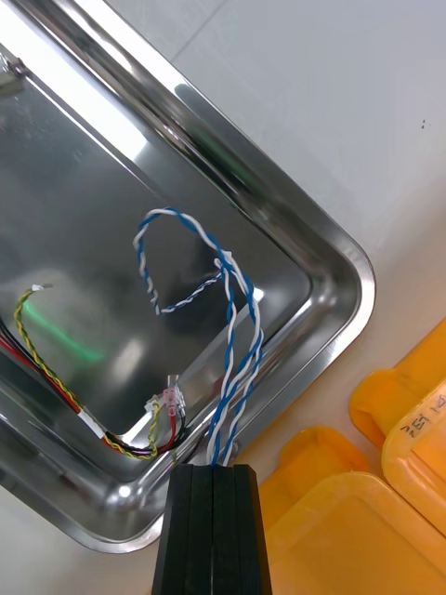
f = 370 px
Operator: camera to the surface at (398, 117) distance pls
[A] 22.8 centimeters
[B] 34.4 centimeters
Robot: [A] 22.8 centimeters
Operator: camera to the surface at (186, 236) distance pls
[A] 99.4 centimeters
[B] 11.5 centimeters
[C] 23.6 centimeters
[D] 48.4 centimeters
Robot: [C] 23.6 centimeters
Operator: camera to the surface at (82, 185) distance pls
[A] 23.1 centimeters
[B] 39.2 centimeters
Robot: [A] 23.1 centimeters
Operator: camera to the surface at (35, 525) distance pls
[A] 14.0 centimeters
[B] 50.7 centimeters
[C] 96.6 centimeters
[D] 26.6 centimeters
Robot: [D] 26.6 centimeters
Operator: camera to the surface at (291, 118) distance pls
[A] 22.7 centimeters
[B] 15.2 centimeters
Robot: [A] 22.7 centimeters
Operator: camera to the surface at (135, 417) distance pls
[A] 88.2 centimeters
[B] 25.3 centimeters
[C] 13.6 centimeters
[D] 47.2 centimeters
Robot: [B] 25.3 centimeters
